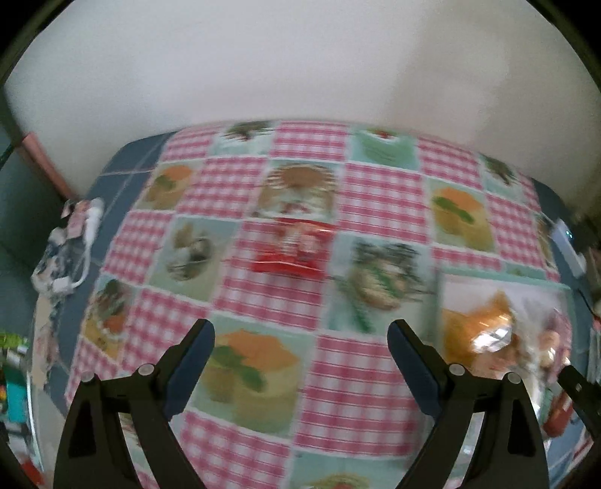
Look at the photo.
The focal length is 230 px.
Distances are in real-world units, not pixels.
<question>Report the point-to-point distance between pixel 396,330 and pixel 471,251. A rough figure will do.</question>
<answer>approximately 24cm</answer>
<question>I'm trying to figure out if pixel 202,312 or pixel 406,345 is closer to the camera. Which?</question>
<answer>pixel 406,345</answer>
<question>Which is further off, pixel 396,330 or pixel 289,301?</question>
<answer>pixel 289,301</answer>
<question>what depth is pixel 405,352 at
A rough figure will do.</question>
<answer>approximately 9cm</answer>
<question>Depth order question: does pixel 471,251 come after pixel 299,435 going away from the camera?</question>
<answer>yes</answer>
